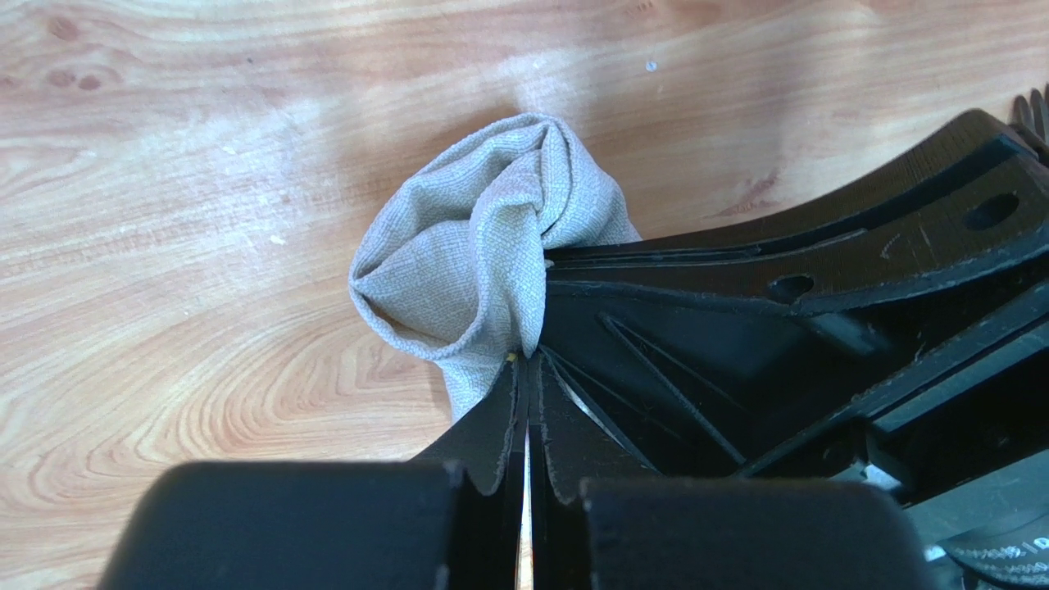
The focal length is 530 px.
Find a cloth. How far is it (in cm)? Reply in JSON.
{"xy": [515, 197], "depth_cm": 12.7}
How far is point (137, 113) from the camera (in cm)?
12.8
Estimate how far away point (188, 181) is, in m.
0.137
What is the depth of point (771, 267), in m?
0.113
